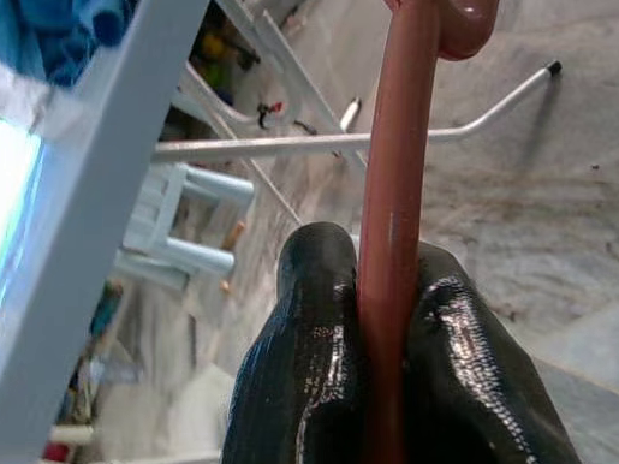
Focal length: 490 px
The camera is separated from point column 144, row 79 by 350 mm.
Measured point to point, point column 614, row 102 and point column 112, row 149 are 836 mm apart.
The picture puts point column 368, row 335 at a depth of 67 mm.
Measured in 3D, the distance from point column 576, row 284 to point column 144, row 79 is 736 mm.
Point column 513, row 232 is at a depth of 895 mm.
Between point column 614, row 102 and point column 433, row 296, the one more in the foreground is point column 433, row 296.
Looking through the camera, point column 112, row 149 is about 343 mm away.
